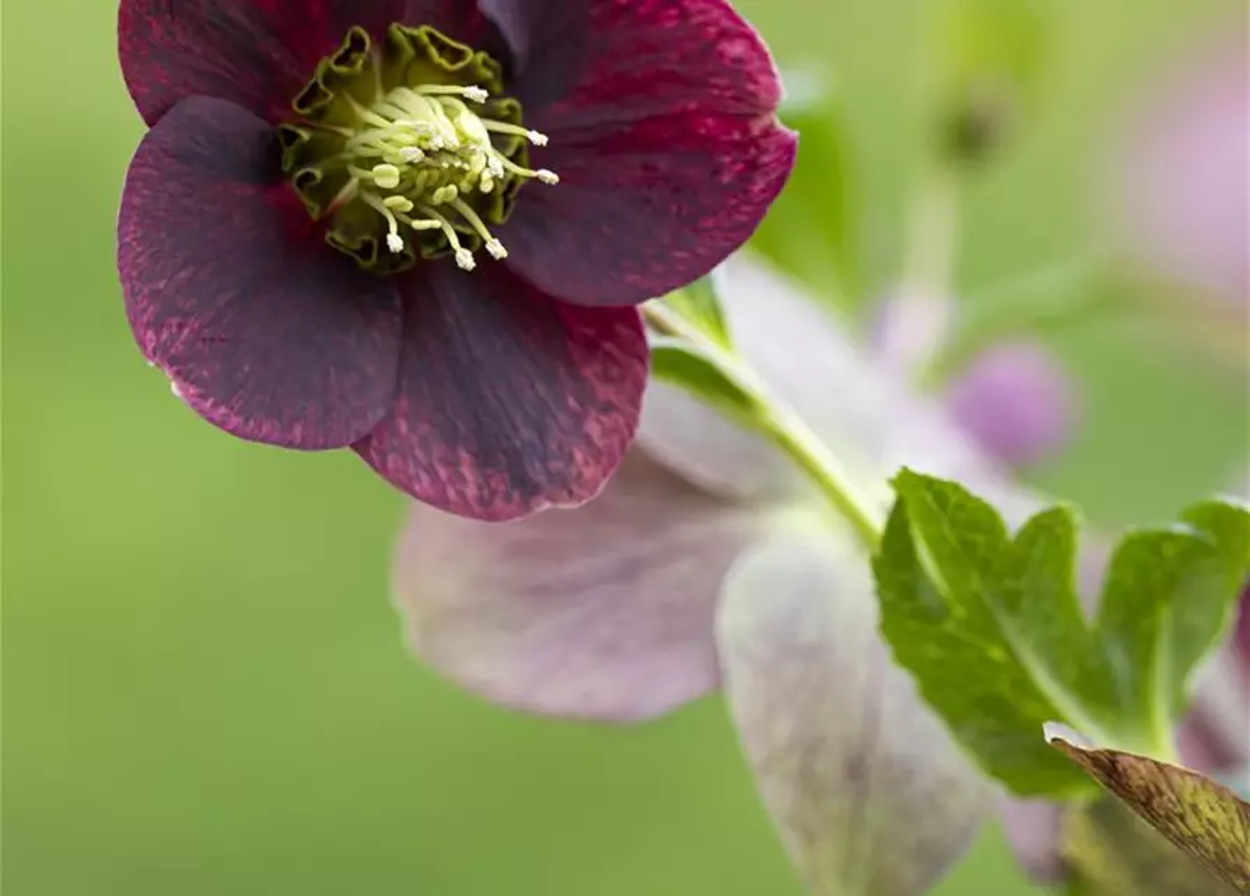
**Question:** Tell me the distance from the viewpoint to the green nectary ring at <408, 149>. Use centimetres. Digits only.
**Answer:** 23.5

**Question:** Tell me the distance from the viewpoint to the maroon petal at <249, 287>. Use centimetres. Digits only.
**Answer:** 22.9

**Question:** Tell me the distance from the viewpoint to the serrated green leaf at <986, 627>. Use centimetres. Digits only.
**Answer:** 24.9

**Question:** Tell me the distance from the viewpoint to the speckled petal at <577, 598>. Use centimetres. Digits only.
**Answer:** 29.1

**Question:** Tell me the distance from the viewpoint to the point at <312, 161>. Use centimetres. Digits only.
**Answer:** 24.0

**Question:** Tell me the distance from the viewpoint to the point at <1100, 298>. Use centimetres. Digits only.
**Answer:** 40.5

